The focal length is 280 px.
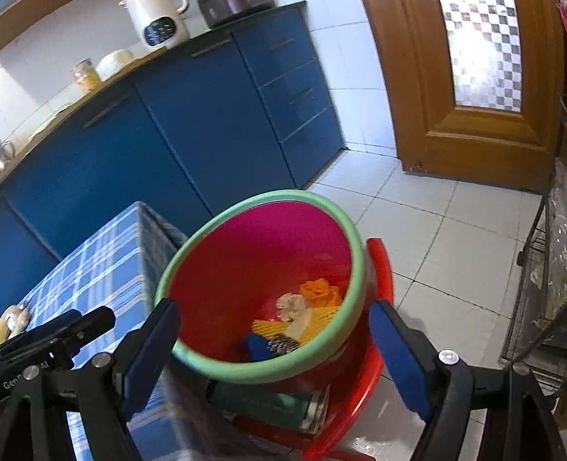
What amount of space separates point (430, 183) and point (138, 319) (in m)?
1.10

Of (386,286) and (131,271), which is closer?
(386,286)

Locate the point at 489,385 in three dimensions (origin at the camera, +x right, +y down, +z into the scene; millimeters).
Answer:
(65, 48, 58)

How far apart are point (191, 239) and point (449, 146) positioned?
95.2 centimetres

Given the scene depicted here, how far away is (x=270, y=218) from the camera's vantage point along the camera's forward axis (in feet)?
1.30

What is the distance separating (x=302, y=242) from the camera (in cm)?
41.0

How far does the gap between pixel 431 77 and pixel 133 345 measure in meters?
1.01

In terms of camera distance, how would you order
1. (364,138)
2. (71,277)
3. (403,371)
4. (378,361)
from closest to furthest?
(403,371) → (378,361) → (71,277) → (364,138)

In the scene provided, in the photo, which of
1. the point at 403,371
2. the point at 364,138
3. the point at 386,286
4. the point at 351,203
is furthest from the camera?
the point at 364,138

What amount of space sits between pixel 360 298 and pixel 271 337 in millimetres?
256

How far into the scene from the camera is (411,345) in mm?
79

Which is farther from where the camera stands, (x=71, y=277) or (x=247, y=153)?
(x=247, y=153)

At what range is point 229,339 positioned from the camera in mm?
421

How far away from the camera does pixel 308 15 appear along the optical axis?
902mm

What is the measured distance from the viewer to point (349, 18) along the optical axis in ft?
2.69

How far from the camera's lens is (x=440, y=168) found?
3.133 ft

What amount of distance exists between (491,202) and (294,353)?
101.0cm

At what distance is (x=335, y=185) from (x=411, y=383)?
3.879 ft

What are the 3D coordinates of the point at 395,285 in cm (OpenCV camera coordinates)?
(34.0, 16.7, 77.9)

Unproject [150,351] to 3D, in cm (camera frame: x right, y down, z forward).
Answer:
(-4.4, 4.0, 7.8)

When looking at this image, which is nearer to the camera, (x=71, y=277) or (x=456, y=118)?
(x=71, y=277)

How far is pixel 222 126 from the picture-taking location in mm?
849

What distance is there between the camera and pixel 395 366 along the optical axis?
0.274ft
